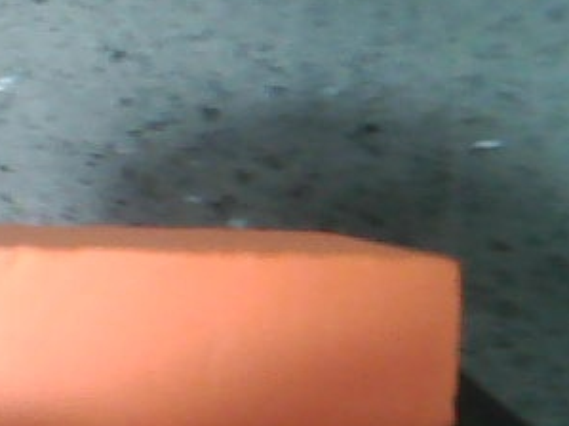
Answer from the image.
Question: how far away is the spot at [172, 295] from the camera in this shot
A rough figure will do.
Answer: 8 cm

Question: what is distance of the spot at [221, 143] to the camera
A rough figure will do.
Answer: 19 cm

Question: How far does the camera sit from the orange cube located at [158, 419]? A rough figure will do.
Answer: 8 cm

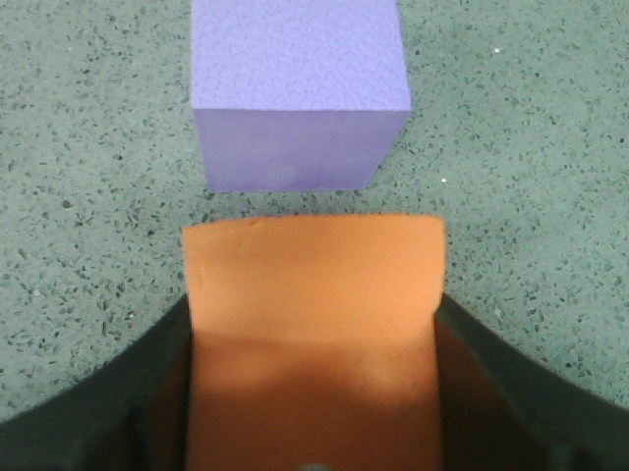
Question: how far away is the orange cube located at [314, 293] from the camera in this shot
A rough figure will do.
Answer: 10 cm

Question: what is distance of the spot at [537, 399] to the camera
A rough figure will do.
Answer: 7 cm

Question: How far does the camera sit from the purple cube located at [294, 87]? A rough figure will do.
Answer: 13 cm

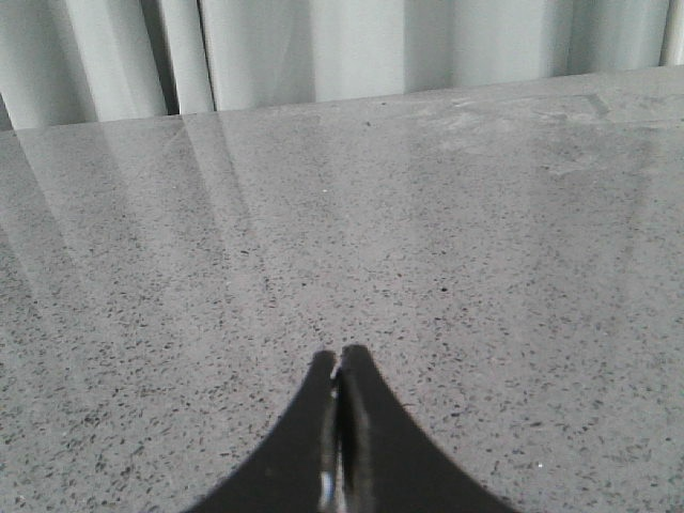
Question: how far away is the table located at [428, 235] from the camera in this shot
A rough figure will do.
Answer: 33 cm

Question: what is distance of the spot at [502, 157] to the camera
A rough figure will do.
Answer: 43 cm

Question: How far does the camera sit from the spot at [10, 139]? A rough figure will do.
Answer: 71 cm

